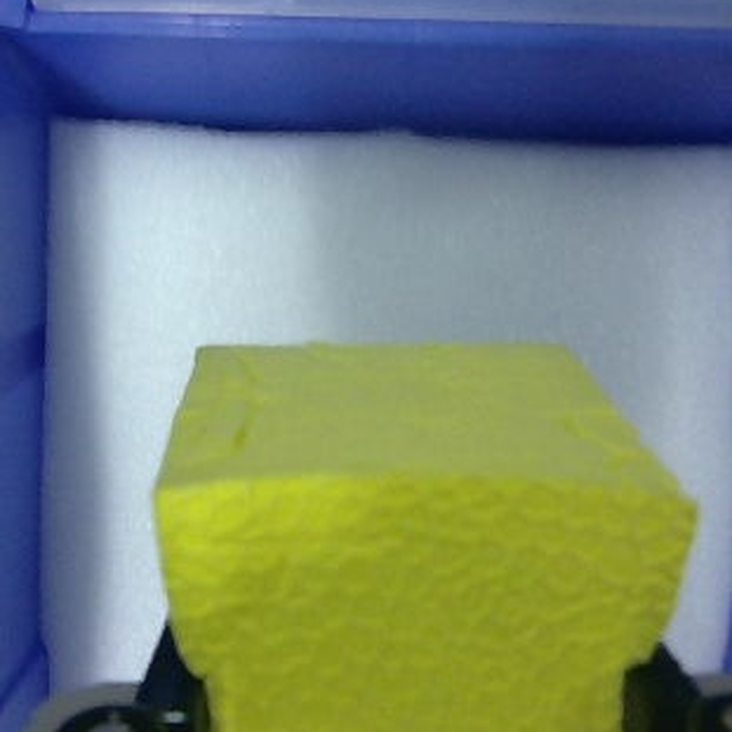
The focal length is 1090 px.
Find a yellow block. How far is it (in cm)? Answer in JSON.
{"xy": [424, 542], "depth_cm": 12.0}
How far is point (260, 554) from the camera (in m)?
0.121
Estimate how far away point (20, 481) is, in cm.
26.3
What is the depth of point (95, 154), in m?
0.264
